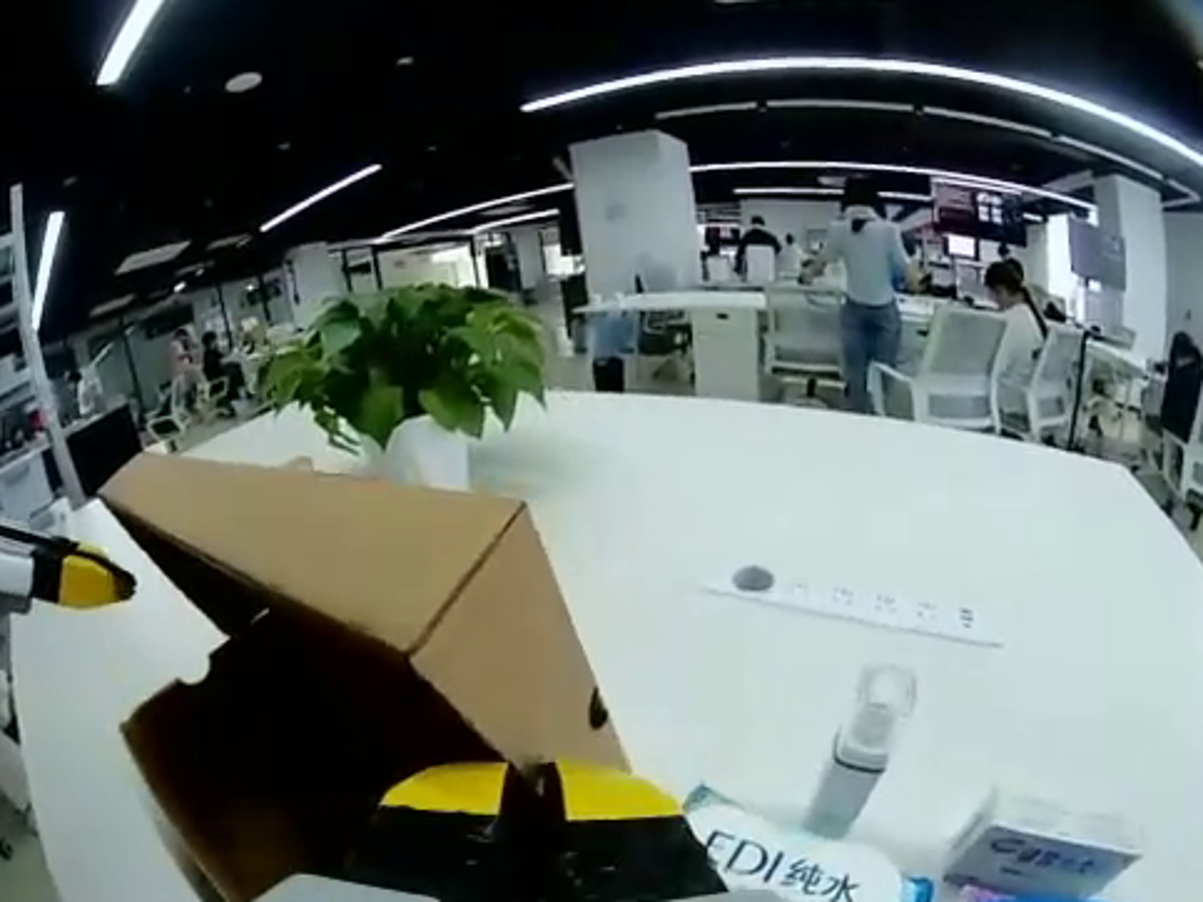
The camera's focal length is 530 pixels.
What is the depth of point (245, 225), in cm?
473.9
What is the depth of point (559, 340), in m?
5.086
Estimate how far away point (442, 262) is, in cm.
549.4
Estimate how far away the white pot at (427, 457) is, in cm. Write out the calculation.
True size ≈ 13.8 cm
Opposite edges: (367, 453), (467, 453)
Size in pixels = 467 - 367 = 100 px
Distance from the camera = focal length * true size / size in pixels = 530 * 13.8 / 100 = 73.1 cm
